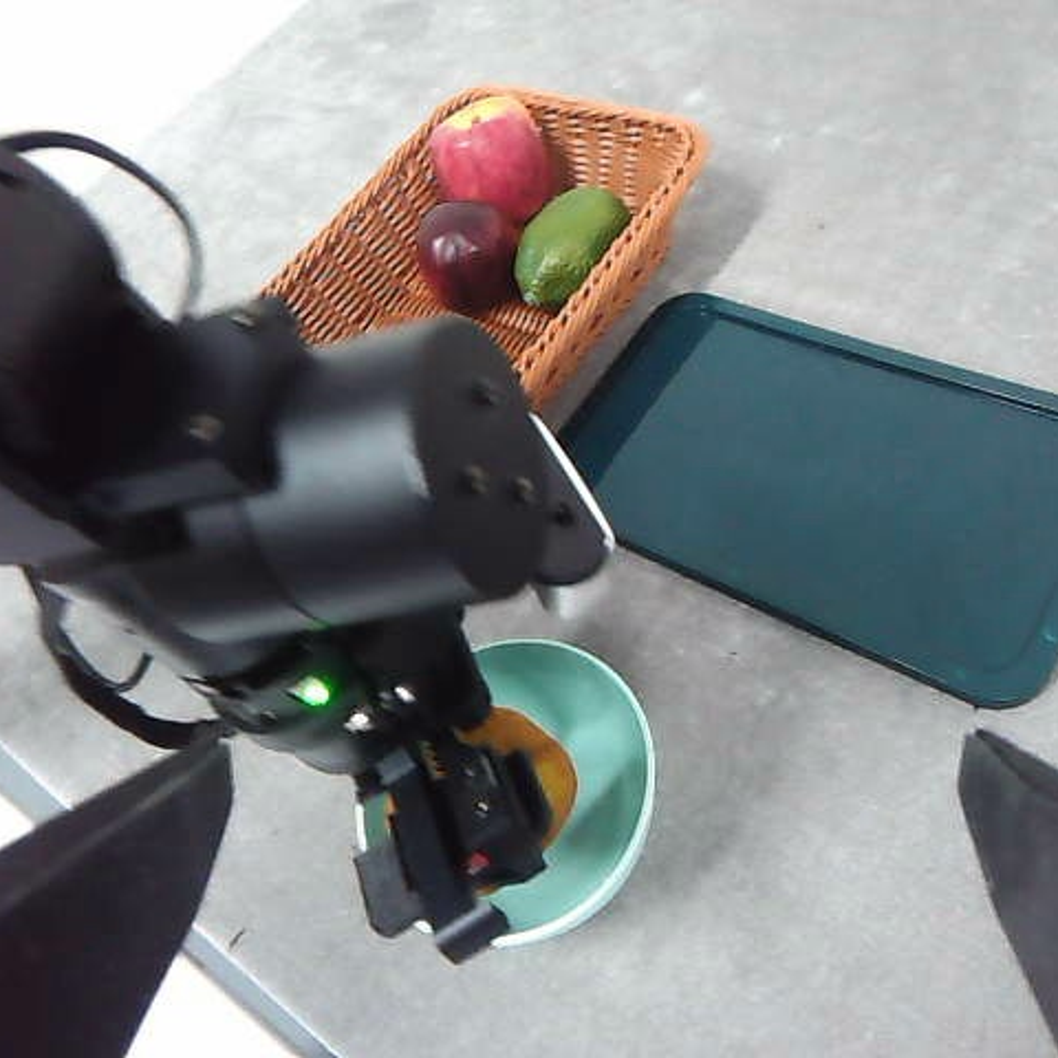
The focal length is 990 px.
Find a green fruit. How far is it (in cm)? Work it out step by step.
Position in the image: (569, 241)
Edges: (523, 297), (604, 187)
Apparent span = √((604 − 523)² + (297 − 187)²) = 137 px
Physical span ≈ 7.7 cm
Distance = focal length × physical span ÷ apparent span = 990 × 7.7 ÷ 137 = 55.6 cm
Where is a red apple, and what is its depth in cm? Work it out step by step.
Position in the image: (492, 148)
Edges: (441, 198), (542, 135)
Apparent span = √((542 − 441)² + (198 − 135)²) = 119 px
Physical span ≈ 7.1 cm
Distance = focal length × physical span ÷ apparent span = 990 × 7.1 ÷ 119 = 59.1 cm
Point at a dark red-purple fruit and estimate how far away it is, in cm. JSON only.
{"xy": [466, 250], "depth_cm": 55.4}
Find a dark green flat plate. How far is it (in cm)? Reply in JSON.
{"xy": [862, 497], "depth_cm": 47.5}
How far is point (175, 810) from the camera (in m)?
0.11
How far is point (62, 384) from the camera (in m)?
0.19
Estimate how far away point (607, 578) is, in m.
0.49
